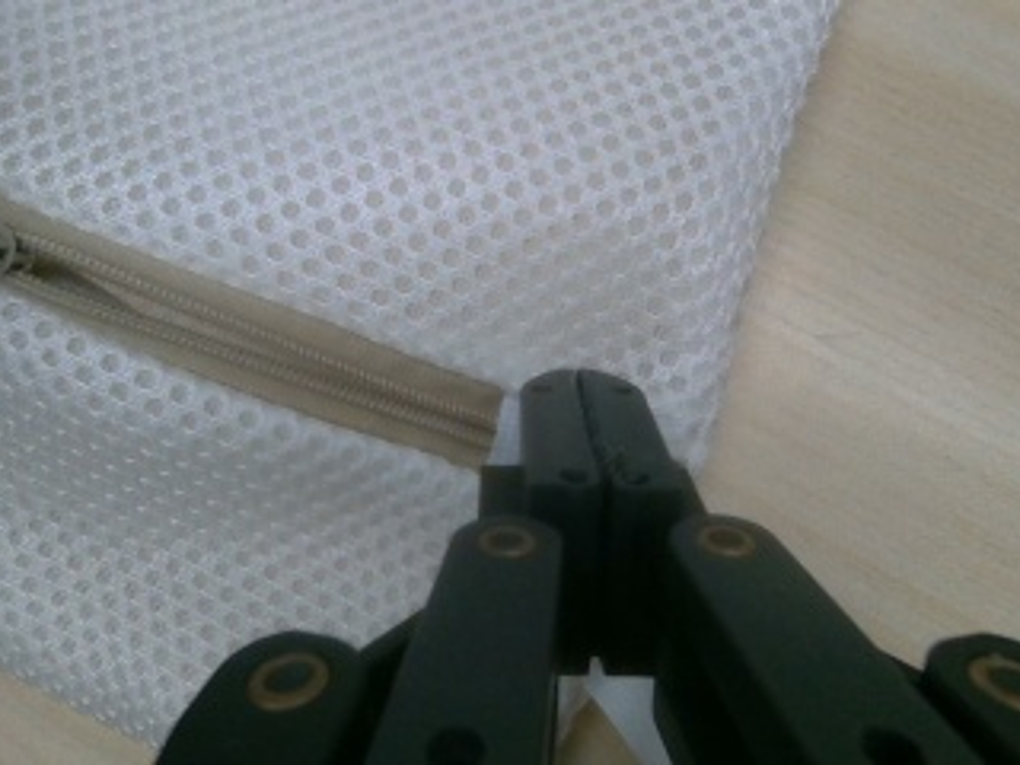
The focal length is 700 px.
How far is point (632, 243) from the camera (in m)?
0.096
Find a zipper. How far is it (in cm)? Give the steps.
Location: (211, 326)
Edges: (140, 349), (175, 267)
Size in pixels = sqrt((175 - 140)**2 + (349 - 267)**2) = 89 px
Actual size ~ 1.3 cm
Distance from the camera = focal length * actual size / size in pixels = 700 * 1.3 / 89 = 10.2 cm
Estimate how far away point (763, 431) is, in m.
0.114
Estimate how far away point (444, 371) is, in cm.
9.7
